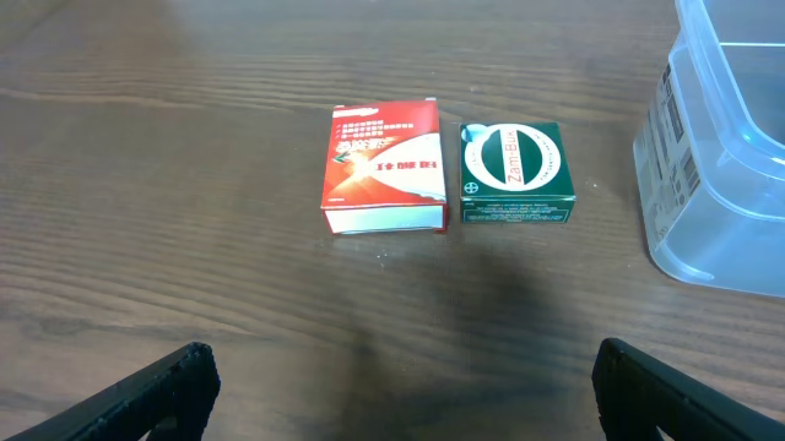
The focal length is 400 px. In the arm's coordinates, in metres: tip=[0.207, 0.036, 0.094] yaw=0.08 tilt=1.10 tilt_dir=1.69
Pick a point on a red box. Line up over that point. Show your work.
Red box: at (385, 195)
Going straight down, the gripper lands at: (412, 434)
Error right in the image ≈ -0.011 m
Error up in the image ≈ 0.117 m
Image right, in the arm's axes = (cos(yaw), sin(yaw)) = (cos(0.08), sin(0.08)) = (0.997, 0.080)
Image up, in the arm's axes = (-sin(yaw), cos(yaw)) = (-0.080, 0.997)
Move = error right · image right + error up · image up = -0.011 · (0.997, 0.080) + 0.117 · (-0.080, 0.997) = (-0.020, 0.116) m
Target = tip + move = (0.207, 0.036) + (-0.020, 0.116) = (0.187, 0.152) m
Distance to move = √((-0.020)² + 0.116²) = 0.118 m
Lined up already (within 0.02 m)? 0.118 ≥ 0.02, so no
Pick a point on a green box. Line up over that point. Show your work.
Green box: at (516, 181)
Going straight down, the gripper lands at: (412, 434)
Error right in the image ≈ 0.064 m
Error up in the image ≈ 0.123 m
Image right, in the arm's axes = (cos(yaw), sin(yaw)) = (cos(0.08), sin(0.08)) = (0.997, 0.080)
Image up, in the arm's axes = (-sin(yaw), cos(yaw)) = (-0.080, 0.997)
Move = error right · image right + error up · image up = 0.064 · (0.997, 0.080) + 0.123 · (-0.080, 0.997) = (0.054, 0.128) m
Target = tip + move = (0.207, 0.036) + (0.054, 0.128) = (0.261, 0.164) m
Distance to move = √(0.054² + 0.128²) = 0.139 m
Lined up already (within 0.02 m)? 0.139 ≥ 0.02, so no
